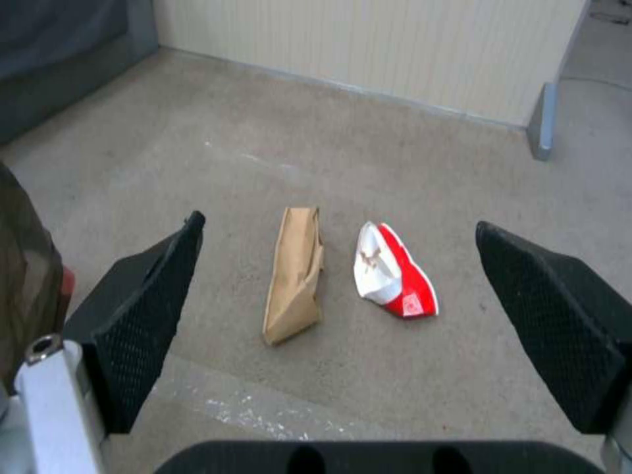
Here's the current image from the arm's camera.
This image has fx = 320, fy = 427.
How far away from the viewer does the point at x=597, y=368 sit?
7.0 centimeters
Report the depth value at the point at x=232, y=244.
56.8 centimeters
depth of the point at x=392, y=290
48.0 centimeters
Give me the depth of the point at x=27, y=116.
72.1 centimeters
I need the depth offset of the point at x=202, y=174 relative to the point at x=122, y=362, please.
61.3 centimeters
